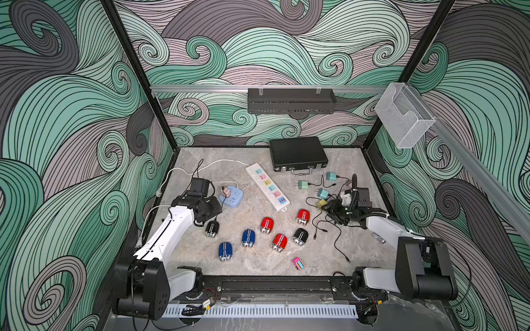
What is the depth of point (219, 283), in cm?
76.3
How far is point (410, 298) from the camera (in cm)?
42.5
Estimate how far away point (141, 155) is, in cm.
94.7
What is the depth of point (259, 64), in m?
0.898
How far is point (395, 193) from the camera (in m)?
1.012
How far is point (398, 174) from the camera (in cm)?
99.6
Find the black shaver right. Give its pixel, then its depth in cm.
(300, 237), 84.7 cm
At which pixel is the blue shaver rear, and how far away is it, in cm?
(248, 235), 85.6 cm
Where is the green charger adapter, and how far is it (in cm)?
(303, 185), 103.4 cm
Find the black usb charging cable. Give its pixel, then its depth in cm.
(322, 183), 105.6 cm
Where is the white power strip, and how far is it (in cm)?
(280, 201), 96.2 cm
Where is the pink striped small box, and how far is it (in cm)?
(299, 264), 78.1 cm
